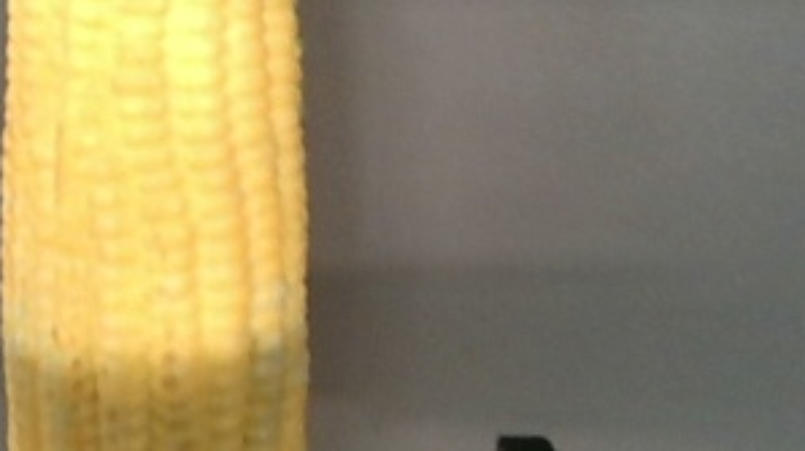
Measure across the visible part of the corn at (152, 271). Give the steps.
Actual size ≈ 4.3 cm
Edges: (4, 273), (304, 269)
Apparent size = √((304 − 4)² + (273 − 269)²) = 300 px
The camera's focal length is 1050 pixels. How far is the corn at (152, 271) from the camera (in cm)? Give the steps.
Depth = focal length × actual size / apparent size = 1050 × 4.3 / 300 = 15.1 cm
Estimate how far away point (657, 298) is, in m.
0.19
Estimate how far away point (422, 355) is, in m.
0.20
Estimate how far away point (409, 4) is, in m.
0.18
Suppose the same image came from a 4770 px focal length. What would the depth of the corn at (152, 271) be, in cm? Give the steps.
Depth = focal length × actual size / apparent size = 4770 × 4.3 / 300 = 68.4 cm
